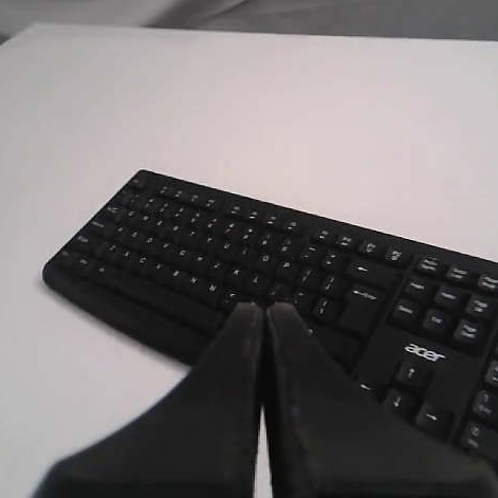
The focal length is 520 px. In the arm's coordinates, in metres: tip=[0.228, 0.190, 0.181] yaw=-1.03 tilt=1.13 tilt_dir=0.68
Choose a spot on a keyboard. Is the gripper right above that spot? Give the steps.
Keyboard: pixel (475, 349)
Where the gripper would land: below the image
Gap right in the image ~ 0.079 m
Gap up in the image ~ 0.095 m
Image right, in the arm's axes = (cos(yaw), sin(yaw)) = (cos(-1.03), sin(-1.03)) = (0.515, -0.857)
Image up, in the arm's axes = (-sin(yaw), cos(yaw)) = (0.857, 0.515)
Move = gap right * image right + gap up * image up = 0.079 * (0.515, -0.857) + 0.095 * (0.857, 0.515) = (0.122, -0.019) m
Target = tip + move = (0.228, 0.190) + (0.122, -0.019) = (0.350, 0.171) m
Distance to move = sqrt(0.122**2 + (-0.019)**2) = 0.123 m
Lined up (within 0.02 m)? 0.123 >= 0.02, so no
